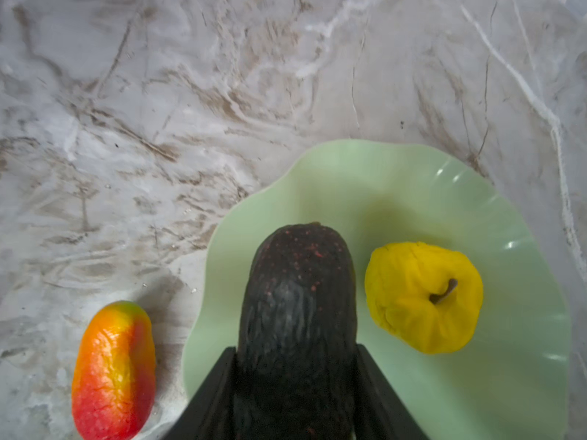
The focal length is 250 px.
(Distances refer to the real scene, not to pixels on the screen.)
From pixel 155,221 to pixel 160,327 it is 0.075 metres.
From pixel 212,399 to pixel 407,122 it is 0.240 metres.
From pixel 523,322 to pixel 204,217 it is 0.232 metres.
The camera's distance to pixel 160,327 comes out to 0.187 metres.
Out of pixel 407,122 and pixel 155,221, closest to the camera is pixel 155,221.
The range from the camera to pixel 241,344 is 0.083 metres.
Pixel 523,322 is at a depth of 0.159 metres.
